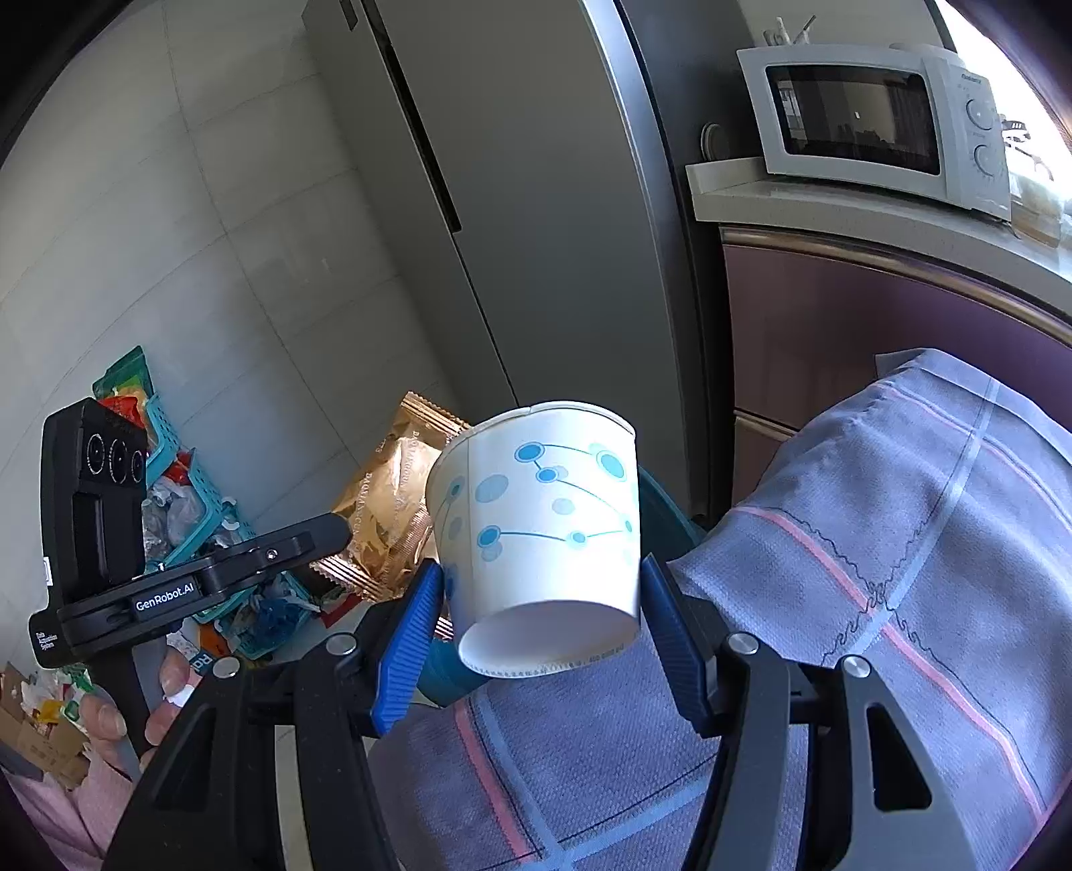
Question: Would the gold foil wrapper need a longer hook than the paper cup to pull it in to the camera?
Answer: yes

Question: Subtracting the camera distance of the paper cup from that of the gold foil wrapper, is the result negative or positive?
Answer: positive

